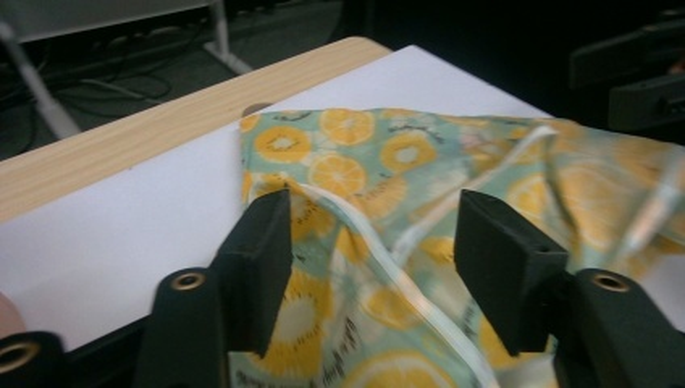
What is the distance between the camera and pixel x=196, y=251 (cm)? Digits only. 24.9
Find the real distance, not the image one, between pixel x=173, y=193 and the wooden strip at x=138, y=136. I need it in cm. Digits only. 12.1
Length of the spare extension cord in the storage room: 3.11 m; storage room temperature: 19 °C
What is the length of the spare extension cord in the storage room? 3.11 m
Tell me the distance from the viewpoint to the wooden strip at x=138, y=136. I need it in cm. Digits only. 35.7
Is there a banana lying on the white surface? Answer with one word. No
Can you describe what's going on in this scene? A black two-jawed gripper is positioned over a rumpled green cloth printed with yellow fruit slices and trimmed with pale bands. The cloth lies on a white surface with a light wooden edge, and there are cables on the dark floor in the background.
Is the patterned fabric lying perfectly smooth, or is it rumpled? The fabric is rumpled, with visible folds and creases.
